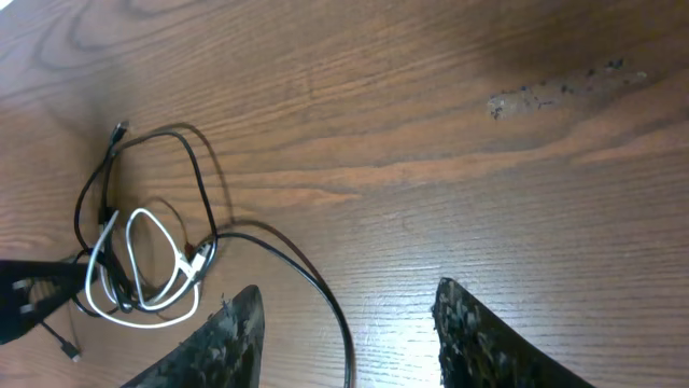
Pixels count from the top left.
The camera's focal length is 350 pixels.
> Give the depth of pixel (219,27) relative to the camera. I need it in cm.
It's about 32.3 cm away.
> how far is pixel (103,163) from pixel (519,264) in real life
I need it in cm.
Just about 44.3 cm.
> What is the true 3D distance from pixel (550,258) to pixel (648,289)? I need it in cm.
approx 4.9 cm
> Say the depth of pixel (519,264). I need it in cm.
I'd say 22.0 cm.
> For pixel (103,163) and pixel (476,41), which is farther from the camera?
That would be pixel (103,163).
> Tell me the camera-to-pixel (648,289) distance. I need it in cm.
Roughly 19.2 cm from the viewpoint.
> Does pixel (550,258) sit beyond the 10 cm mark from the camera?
Yes.
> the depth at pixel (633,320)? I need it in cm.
19.6 cm from the camera.
